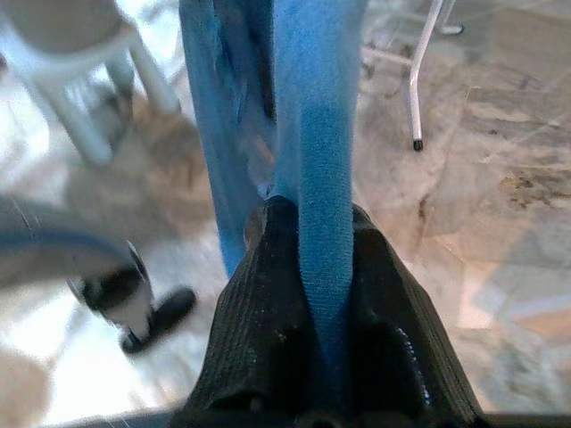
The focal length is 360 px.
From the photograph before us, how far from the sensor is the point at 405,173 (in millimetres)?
998

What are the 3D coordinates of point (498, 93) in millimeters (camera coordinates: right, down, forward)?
(668, -361, 1132)

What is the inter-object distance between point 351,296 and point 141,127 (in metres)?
1.18

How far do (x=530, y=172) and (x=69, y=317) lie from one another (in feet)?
4.07

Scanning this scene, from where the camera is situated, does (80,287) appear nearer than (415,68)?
Yes

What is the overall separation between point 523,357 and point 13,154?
145.9 cm

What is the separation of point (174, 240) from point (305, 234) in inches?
36.20

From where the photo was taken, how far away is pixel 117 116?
1.14 m

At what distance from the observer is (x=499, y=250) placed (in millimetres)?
889

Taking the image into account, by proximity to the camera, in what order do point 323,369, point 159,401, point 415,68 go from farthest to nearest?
1. point 415,68
2. point 159,401
3. point 323,369

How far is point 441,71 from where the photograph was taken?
1184 millimetres

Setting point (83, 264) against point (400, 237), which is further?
point (400, 237)

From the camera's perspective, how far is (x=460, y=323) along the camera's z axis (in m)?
0.82

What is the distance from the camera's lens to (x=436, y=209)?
94.2 centimetres

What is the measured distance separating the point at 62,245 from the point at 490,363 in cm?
84.2

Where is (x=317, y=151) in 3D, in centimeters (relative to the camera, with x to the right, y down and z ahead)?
(0.6, -1.0, 6.3)

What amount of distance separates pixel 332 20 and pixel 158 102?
3.725 ft

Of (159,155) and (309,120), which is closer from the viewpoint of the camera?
(309,120)

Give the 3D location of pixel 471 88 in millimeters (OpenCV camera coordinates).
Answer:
(591, -379, 1145)

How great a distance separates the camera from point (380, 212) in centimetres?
94.4

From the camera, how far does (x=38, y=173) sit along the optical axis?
1061 mm

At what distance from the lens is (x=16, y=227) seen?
1.075ft

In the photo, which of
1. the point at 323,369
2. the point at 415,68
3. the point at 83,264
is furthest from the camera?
the point at 415,68
